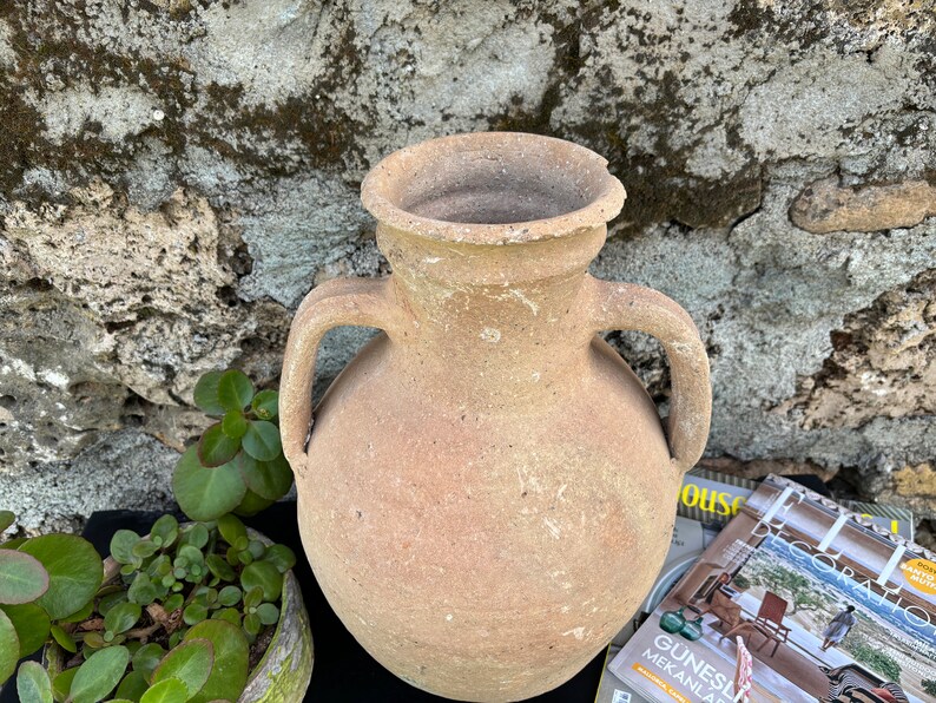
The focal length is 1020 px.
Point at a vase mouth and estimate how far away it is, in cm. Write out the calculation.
Pixel: (493, 189)
Edges: (361, 189), (623, 189)
Apparent span = 623 − 361 = 262 px
Physical span ≈ 16.0 cm
Distance from the camera = focal length × physical span ÷ apparent span = 1020 × 16.0 ÷ 262 = 62.3 cm
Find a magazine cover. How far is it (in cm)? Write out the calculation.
Pixel: (736, 492)
Edges: (679, 492), (913, 520)
Apparent span = √((913 − 679)² + (520 − 492)²) = 236 px
Physical span ≈ 19.1 cm
Distance from the camera = focal length × physical span ÷ apparent span = 1020 × 19.1 ÷ 236 = 82.6 cm
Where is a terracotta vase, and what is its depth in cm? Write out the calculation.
Pixel: (492, 421)
Edges: (482, 700), (496, 133)
Apparent span = √((496 − 482)² + (700 − 133)²) = 567 px
Physical span ≈ 33.3 cm
Distance from the camera = focal length × physical span ÷ apparent span = 1020 × 33.3 ÷ 567 = 59.9 cm
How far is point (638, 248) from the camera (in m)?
0.75
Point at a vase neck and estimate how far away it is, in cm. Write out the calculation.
Pixel: (494, 313)
Edges: (397, 301), (591, 327)
Apparent span = √((591 − 397)² + (327 − 301)²) = 196 px
Physical span ≈ 11.0 cm
Distance from the camera = focal length × physical span ÷ apparent span = 1020 × 11.0 ÷ 196 = 57.2 cm
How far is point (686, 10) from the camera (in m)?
0.65
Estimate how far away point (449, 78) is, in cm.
67.7
